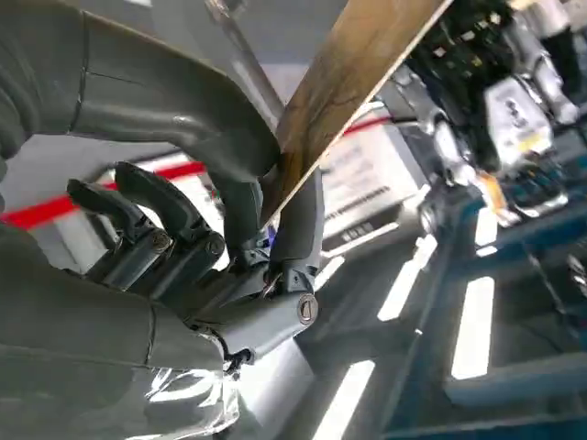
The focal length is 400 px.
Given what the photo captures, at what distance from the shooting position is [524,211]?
201.8cm

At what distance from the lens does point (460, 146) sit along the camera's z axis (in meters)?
1.945

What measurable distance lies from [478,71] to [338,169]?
6.145 meters

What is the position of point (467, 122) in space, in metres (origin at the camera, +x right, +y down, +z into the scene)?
(0.841, -0.474, 1.953)

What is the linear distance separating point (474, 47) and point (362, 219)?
6300 millimetres

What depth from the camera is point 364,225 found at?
814.2 centimetres

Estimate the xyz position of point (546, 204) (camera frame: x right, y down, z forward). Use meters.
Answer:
(1.223, -0.073, 1.957)

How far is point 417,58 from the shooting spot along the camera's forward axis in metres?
1.984

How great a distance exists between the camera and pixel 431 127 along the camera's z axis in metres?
1.925

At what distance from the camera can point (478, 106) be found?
1.892 meters

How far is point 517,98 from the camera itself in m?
1.844

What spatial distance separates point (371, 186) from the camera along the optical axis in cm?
791.6
